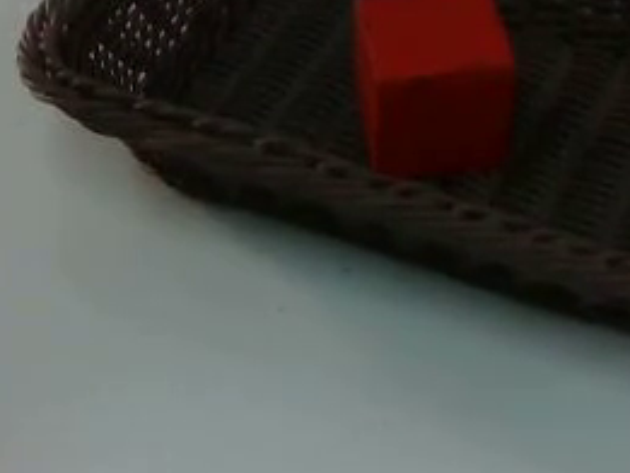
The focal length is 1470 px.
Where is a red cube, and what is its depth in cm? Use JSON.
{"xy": [435, 54], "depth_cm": 51.2}
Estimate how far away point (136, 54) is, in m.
0.57
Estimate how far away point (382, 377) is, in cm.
50.1
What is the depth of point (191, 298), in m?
0.53
